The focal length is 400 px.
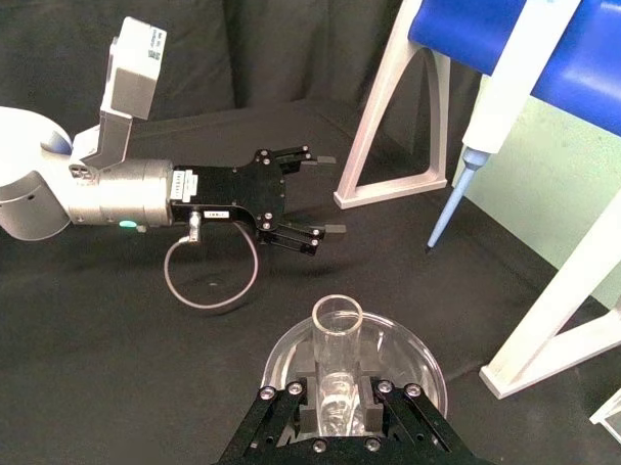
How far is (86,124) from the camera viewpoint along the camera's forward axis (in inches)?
26.48

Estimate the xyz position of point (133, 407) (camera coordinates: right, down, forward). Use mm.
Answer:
(-139, 137, 312)

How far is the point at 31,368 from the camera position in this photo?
1.092ft

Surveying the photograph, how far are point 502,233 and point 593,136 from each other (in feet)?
1.029

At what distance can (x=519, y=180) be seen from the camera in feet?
2.653

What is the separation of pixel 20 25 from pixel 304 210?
1.581 ft

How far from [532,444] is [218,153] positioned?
53.4cm

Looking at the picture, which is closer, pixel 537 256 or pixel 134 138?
pixel 537 256

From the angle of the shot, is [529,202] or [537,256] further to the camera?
[529,202]

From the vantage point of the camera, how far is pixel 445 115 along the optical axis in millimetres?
496

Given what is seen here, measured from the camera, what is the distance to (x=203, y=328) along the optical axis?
371 millimetres

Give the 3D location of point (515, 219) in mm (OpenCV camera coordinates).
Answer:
(428, -28, 845)

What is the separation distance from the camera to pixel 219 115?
730mm

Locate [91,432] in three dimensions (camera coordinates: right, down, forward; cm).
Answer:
(-16.3, 15.0, 29.6)

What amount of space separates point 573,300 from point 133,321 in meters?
0.359

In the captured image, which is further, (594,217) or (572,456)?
(594,217)

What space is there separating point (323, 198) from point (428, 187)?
0.147 meters

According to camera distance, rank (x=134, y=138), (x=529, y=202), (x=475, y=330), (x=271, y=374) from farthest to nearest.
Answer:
(x=529, y=202) > (x=134, y=138) > (x=475, y=330) > (x=271, y=374)

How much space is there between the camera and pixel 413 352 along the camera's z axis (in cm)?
20.1

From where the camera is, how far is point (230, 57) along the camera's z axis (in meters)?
0.698

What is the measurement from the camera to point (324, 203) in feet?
1.736

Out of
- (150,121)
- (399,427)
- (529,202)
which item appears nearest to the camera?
(399,427)

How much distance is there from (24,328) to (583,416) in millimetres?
485
